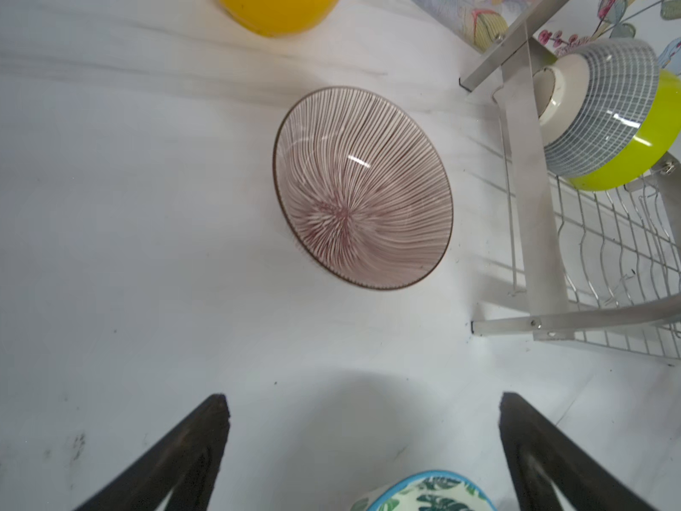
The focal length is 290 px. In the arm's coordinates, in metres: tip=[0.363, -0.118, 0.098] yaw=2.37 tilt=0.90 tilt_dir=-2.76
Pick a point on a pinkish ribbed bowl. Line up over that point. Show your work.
Pinkish ribbed bowl: at (363, 190)
Where the gripper would land: (291, 387)
Offset right in the image: about 0.037 m
Offset up in the image: about 0.124 m
Image right, in the arm's axes = (cos(yaw), sin(yaw)) = (cos(2.37), sin(2.37)) = (-0.717, 0.697)
Image up, in the arm's axes = (-sin(yaw), cos(yaw)) = (-0.697, -0.717)
Move = offset right * image right + offset up * image up = 0.037 * (-0.717, 0.697) + 0.124 * (-0.697, -0.717) = (-0.113, -0.063) m
Target = tip + move = (0.363, -0.118) + (-0.113, -0.063) = (0.250, -0.181) m
Length of the move = sqrt((-0.113)^2 + (-0.063)^2) = 0.129 m
Lined up to begin with (within 0.02 m)? 0.129 >= 0.02, so no
